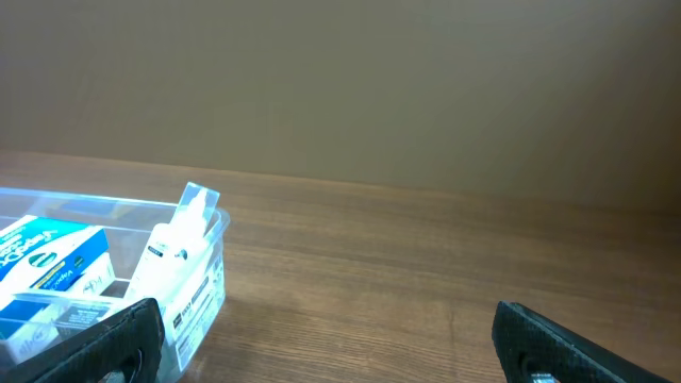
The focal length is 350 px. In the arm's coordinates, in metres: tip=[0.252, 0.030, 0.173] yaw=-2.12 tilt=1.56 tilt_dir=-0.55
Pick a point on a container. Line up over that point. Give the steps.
Container: pixel (129, 217)
Spot straight below the gripper: below the picture
Gap right in the picture ≈ -0.200 m
Gap up in the picture ≈ 0.216 m
Picture right, in the arm's axes = (cos(yaw), sin(yaw)) = (cos(-2.12), sin(-2.12)) = (-0.522, -0.853)
Picture up, in the arm's axes = (-sin(yaw), cos(yaw)) = (0.853, -0.522)
Move = gap right · picture right + gap up · picture up = -0.200 · (-0.522, -0.853) + 0.216 · (0.853, -0.522) = (0.289, 0.058) m
Goal = tip + move = (0.252, 0.030) + (0.289, 0.058) = (0.541, 0.088) m
Length of the move = √(0.289² + 0.058²) = 0.295 m
Lined up to begin with (within 0.02 m)? 0.295 ≥ 0.02, so no
